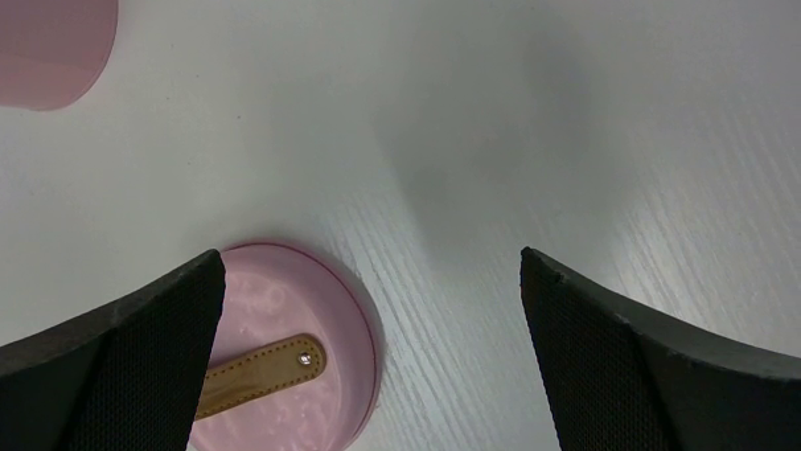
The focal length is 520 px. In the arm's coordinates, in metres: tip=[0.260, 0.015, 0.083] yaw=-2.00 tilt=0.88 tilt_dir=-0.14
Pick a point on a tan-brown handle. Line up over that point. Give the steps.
Tan-brown handle: pixel (291, 361)
Where the gripper would land: (428, 233)
Error right in the picture ≈ -0.053 m
Error up in the picture ≈ -0.052 m
Picture right, in the arm's axes = (cos(yaw), sin(yaw)) = (cos(-2.00), sin(-2.00)) = (-0.416, -0.909)
Picture up, in the arm's axes = (-sin(yaw), cos(yaw)) = (0.909, -0.416)
Move = error right × picture right + error up × picture up = -0.053 × (-0.416, -0.909) + (-0.052) × (0.909, -0.416) = (-0.025, 0.070) m
New position = tip + move = (0.260, 0.015) + (-0.025, 0.070) = (0.235, 0.085) m
Distance to move = √((-0.025)² + 0.070²) = 0.074 m
Lined up before the move (within 0.02 m)? 0.074 ≥ 0.02, so no
